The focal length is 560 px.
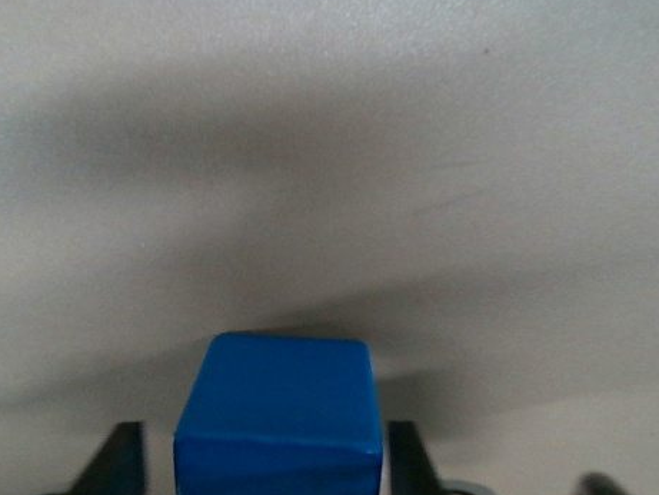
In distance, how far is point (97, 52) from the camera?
0.144 meters

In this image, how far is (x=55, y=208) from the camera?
158 mm

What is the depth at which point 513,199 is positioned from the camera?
15.9cm

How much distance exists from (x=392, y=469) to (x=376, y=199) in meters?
0.071

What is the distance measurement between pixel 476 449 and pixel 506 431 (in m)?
0.012

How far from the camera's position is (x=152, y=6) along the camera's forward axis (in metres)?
0.140

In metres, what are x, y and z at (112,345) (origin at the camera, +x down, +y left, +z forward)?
(0.031, 0.070, 0.173)

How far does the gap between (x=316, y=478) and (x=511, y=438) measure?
8.7 centimetres

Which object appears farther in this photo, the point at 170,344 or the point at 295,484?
the point at 170,344

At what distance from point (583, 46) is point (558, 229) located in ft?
0.164

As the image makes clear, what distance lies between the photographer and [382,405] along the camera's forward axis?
0.596 ft

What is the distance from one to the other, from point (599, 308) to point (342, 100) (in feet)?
0.326

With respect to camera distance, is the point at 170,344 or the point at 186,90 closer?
the point at 186,90

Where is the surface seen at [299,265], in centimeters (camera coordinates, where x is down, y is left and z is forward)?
(0.5, 0.9, 16.5)

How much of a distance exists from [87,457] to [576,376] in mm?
165

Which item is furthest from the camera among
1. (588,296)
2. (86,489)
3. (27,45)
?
(588,296)

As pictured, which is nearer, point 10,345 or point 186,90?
point 186,90

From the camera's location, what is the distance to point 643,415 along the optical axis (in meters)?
0.184

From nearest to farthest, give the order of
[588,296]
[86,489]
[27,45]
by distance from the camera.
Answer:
[86,489] < [27,45] < [588,296]

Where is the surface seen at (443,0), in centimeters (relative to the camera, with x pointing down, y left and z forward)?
(-6.3, -2.9, 14.1)

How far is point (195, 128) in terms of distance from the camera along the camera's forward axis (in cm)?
15.1

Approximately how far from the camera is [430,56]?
146 millimetres

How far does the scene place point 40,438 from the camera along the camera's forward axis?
0.185 metres
